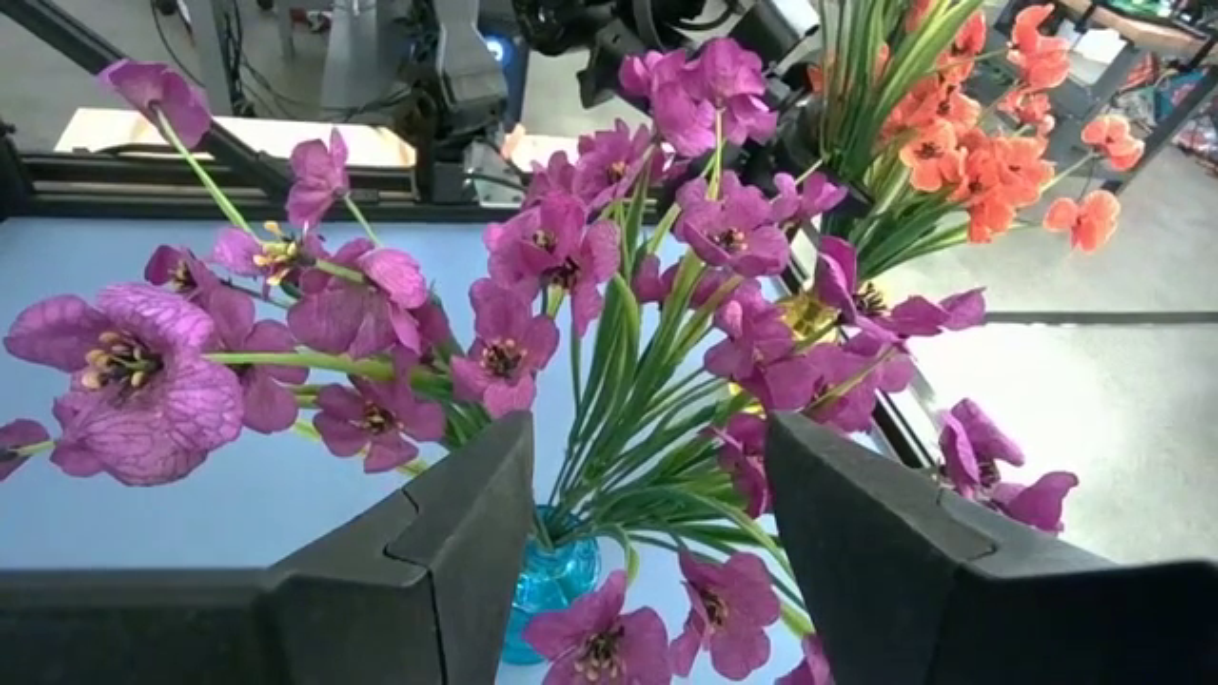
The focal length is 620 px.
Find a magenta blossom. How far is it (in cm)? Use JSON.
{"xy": [155, 88], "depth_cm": 20.3}
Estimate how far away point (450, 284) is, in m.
0.578
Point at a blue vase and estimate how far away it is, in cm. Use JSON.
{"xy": [560, 571], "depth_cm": 32.7}
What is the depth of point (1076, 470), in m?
1.823
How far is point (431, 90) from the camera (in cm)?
53.3
